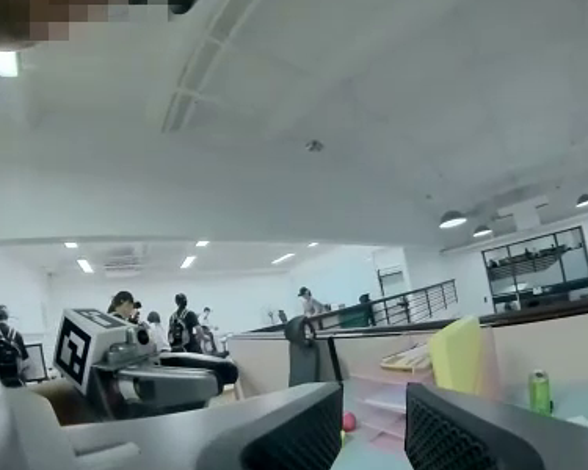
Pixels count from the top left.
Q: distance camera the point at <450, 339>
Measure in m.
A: The distance between the lens and the point at <450, 339> is 0.423 m.
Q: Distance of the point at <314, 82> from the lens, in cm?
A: The camera is separated from the point at <314, 82> by 259.2 cm.
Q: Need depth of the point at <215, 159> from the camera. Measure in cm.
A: The distance from the camera to the point at <215, 159> is 313.4 cm.
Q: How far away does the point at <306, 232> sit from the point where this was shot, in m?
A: The point at <306, 232> has a depth from the camera of 3.742 m.
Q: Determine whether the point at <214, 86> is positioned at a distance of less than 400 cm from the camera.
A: yes
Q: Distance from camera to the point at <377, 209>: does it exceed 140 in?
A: yes
